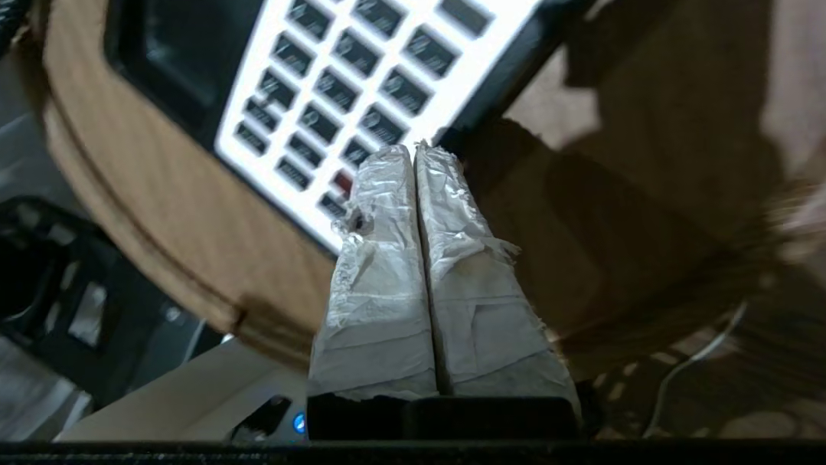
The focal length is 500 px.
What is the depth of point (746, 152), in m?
0.153
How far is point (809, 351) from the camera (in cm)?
16.3
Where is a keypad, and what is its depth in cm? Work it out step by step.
Position in the image: (307, 15)
Edge pixels: (292, 3), (326, 31)
Size in pixels = √((326 − 292)² + (31 − 3)²) = 44 px
Physical size ≈ 1.5 cm
Depth = focal length × physical size / size in pixels = 500 × 1.5 / 44 = 17.0 cm
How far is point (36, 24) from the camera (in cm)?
26.6
